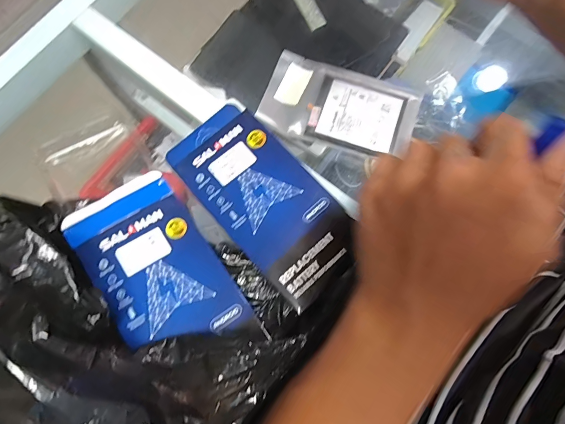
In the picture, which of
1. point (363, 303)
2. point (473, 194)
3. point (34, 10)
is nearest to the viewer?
point (473, 194)

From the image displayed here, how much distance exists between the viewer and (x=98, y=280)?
0.845 feet

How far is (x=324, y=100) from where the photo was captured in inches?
12.60

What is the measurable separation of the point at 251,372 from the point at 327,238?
0.115 metres

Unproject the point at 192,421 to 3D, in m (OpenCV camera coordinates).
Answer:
(-0.053, 0.122, 0.204)

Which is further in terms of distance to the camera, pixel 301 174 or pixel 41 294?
pixel 301 174

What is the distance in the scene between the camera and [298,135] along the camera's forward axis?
1.037 ft

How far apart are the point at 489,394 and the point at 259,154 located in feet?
0.790

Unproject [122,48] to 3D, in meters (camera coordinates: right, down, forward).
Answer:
(-0.157, -0.160, 0.342)

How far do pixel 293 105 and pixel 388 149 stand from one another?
95mm

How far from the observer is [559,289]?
10.23 inches

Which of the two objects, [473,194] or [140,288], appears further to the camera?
[140,288]

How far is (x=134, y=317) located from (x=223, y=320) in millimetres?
63

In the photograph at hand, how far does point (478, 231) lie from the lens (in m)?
0.151

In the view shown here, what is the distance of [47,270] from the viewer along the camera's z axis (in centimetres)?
19.8

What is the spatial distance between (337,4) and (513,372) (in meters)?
0.530

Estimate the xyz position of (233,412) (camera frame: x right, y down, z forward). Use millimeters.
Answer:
(-29, 120, 209)

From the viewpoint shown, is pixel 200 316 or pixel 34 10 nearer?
pixel 200 316

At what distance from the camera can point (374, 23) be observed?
0.549m

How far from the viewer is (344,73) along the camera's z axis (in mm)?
328

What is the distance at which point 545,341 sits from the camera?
0.735 ft

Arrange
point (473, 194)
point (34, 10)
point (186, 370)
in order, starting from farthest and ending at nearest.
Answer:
point (34, 10), point (186, 370), point (473, 194)

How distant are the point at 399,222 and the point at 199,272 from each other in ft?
0.530
